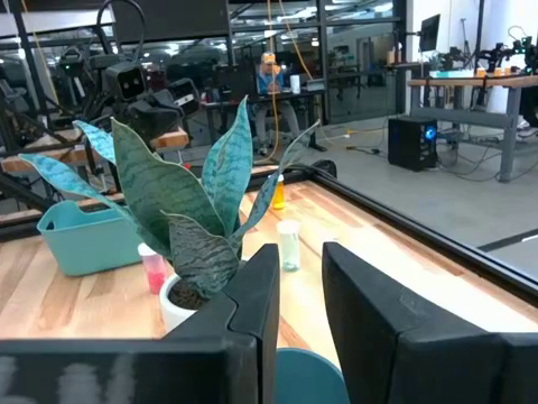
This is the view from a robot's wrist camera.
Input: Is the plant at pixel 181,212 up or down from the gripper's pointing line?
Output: Down.
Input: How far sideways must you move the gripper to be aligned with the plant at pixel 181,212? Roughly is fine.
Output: 0.07 metres left.
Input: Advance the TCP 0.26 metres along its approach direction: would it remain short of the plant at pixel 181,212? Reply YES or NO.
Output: NO.
